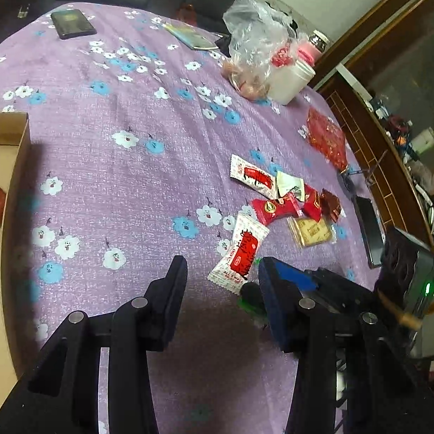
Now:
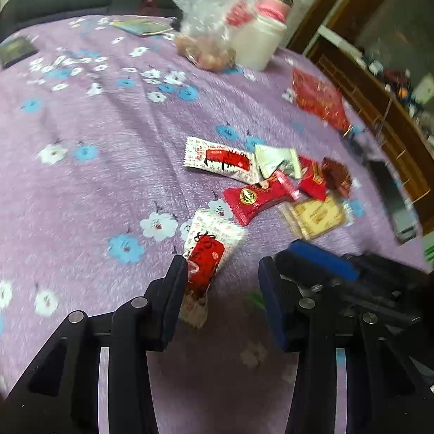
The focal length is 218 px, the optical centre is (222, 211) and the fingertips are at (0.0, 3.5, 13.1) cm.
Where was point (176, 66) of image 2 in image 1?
[223, 89]
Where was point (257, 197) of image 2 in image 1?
[275, 209]
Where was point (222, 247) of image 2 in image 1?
[257, 241]
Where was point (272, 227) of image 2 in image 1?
[281, 233]
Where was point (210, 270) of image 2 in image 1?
[251, 256]
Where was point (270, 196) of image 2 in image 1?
[284, 210]
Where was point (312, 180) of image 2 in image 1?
[313, 204]
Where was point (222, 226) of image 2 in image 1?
[255, 226]
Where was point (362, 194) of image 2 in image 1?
[347, 222]
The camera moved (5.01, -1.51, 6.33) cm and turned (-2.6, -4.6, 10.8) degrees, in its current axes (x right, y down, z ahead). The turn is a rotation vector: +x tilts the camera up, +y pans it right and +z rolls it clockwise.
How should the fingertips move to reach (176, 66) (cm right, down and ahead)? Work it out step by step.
Match in image 1: (223, 89)
Lens distortion: too large to triangulate
Depth ≈ 24.9 cm
Right of the camera ≈ -6.3 cm
Down from the camera ≈ -20.0 cm
Offset = (right, down, depth) - fingertips = (-6.3, -20.0, 24.9) - (0.0, 3.5, 13.1) = (-6.3, -23.5, 11.8) cm
Would the fingertips close on that exact spot? no
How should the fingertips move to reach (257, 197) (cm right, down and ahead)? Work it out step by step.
Match in image 1: (275, 209)
Lens distortion: small
Corrected for the turn = (275, 209) rotated by (2.6, 4.6, -10.8) degrees = (292, 187)
Disparity in x = 292 - 257 = 35 px
Pixels from centre = 292 - 222 = 70 px
Depth = (focal length × move right - pixels from centre × move ahead) / disparity = (218 × 5.01 - 70 × 6.33) / 35 = (1092.18 - 443.1) / 35 = 649.08 / 35 = 18.5 cm
Right of the camera = (x - centre x) × depth / focal length = (257 - 222) × 18.5 / 218 = 3.0 cm
Down from the camera = (y - centre y) × depth / focal length = (197 - 211) × 18.5 / 218 = -1.2 cm
Offset = (right, down, depth) - fingertips = (3.0, -1.2, 18.5) - (0.0, 3.5, 13.1) = (3.0, -4.7, 5.4) cm
Would the fingertips close on that exact spot? no
